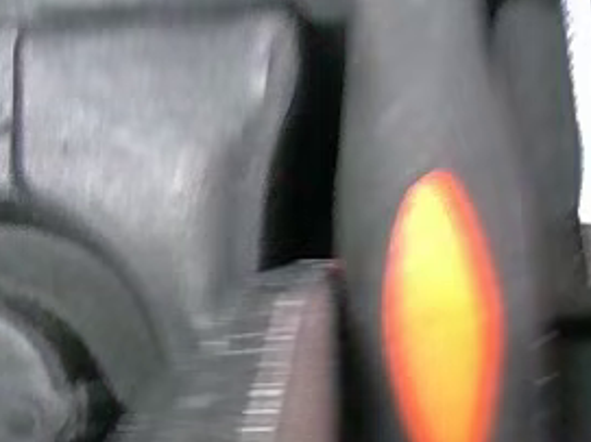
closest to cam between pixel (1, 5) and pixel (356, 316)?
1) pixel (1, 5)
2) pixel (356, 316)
2
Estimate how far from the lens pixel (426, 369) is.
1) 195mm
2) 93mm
2
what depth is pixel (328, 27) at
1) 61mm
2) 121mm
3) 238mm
2
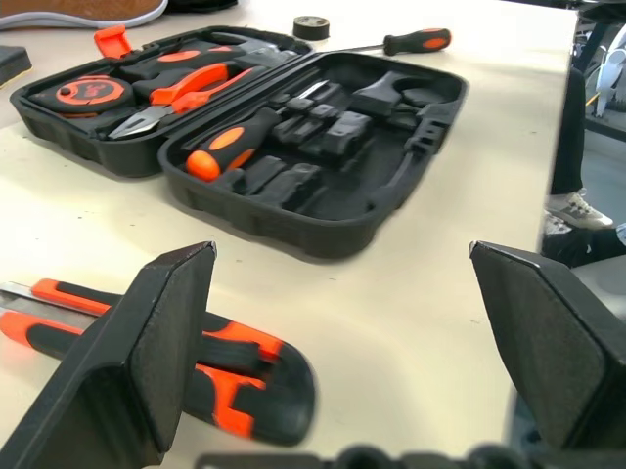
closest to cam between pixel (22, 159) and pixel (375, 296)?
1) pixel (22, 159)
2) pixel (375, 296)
2
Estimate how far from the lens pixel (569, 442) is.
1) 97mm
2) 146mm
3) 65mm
3
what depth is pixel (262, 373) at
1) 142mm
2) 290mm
1
